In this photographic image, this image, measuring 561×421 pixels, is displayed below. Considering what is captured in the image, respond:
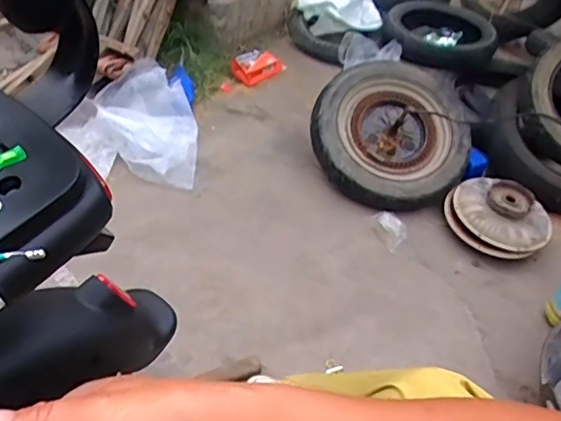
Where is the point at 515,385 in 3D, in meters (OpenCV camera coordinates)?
(0.408, 0.304, 0.955)

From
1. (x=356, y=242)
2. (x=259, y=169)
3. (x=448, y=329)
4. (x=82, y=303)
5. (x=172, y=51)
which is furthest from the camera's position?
(x=172, y=51)

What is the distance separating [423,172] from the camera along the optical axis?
120.5 centimetres

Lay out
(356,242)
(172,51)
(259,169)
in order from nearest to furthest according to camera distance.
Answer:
(356,242), (259,169), (172,51)

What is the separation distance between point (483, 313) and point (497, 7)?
131.4 cm

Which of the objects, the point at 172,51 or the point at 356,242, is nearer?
the point at 356,242

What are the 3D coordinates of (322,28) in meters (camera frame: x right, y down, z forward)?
(0.129, -0.568, 1.719)

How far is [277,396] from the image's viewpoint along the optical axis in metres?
0.30

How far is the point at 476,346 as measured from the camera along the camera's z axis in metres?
1.00

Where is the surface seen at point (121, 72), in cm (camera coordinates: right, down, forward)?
(-39.6, -34.6, 137.6)

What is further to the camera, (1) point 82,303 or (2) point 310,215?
(2) point 310,215

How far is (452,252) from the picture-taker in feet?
3.76

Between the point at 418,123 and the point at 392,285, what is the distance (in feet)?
1.27

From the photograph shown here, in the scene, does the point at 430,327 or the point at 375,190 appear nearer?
the point at 430,327

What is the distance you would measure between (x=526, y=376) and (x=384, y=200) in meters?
0.44

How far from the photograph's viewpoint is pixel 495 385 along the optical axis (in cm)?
96.1

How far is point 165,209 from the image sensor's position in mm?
1215

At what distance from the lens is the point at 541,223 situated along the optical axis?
1154 mm

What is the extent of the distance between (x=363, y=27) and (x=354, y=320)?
39.05 inches

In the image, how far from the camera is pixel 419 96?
128.0 cm

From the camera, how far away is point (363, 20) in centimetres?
170.7

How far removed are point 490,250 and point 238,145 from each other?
0.62 meters

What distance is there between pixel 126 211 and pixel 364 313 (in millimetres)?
553
